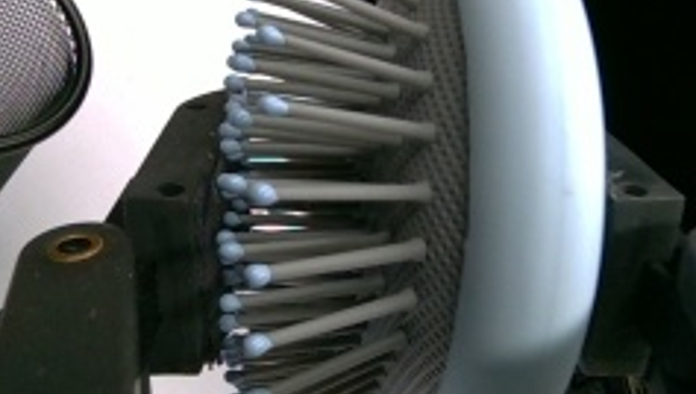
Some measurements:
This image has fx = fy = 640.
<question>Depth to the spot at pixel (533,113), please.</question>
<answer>7.0 cm</answer>
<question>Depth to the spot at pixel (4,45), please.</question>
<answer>24.0 cm</answer>
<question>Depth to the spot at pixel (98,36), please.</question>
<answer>34.5 cm</answer>
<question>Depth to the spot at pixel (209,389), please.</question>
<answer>30.5 cm</answer>
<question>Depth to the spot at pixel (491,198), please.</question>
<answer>7.2 cm</answer>
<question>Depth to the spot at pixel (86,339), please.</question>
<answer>6.1 cm</answer>
